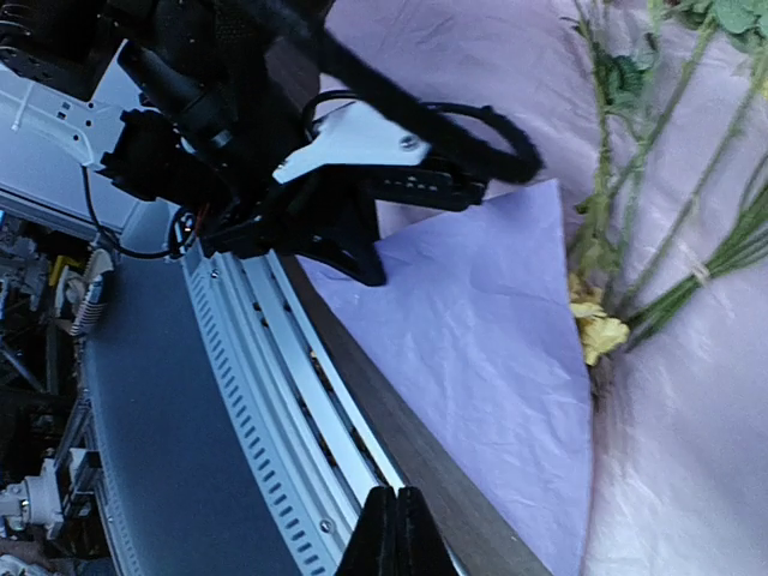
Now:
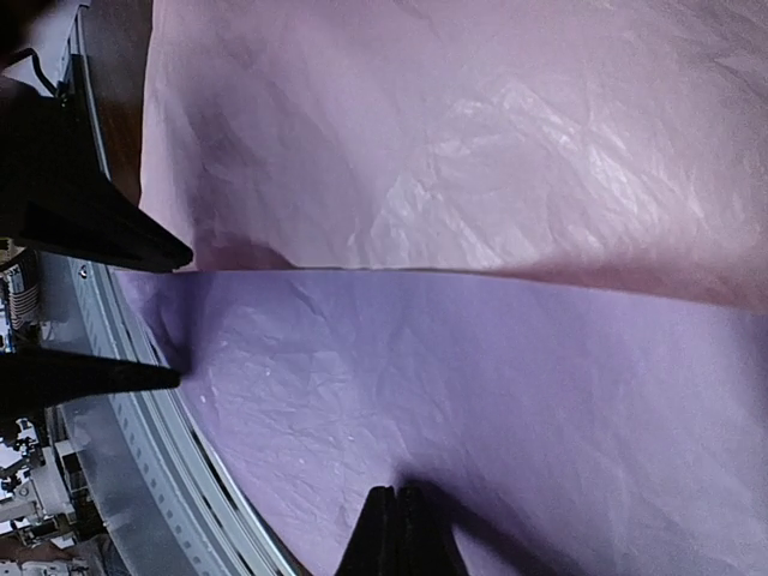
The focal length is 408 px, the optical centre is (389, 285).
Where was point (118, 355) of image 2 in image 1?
[242, 320]
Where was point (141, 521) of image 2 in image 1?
[193, 470]
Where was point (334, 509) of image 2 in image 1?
[406, 343]
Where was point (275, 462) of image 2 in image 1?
[378, 328]
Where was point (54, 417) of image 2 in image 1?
[78, 423]
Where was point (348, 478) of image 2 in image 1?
[417, 321]
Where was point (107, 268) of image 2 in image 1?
[242, 270]
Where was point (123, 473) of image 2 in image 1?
[191, 427]
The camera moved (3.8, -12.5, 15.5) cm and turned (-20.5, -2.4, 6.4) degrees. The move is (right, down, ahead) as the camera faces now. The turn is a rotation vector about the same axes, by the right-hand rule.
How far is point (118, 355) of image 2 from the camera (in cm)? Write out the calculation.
In image 1: (242, 320)
Lens distortion: too large to triangulate
Estimated depth ≈ 20.4 cm
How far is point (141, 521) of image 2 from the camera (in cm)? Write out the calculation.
In image 1: (193, 470)
Lens distortion: too large to triangulate
Estimated depth ≈ 25.7 cm
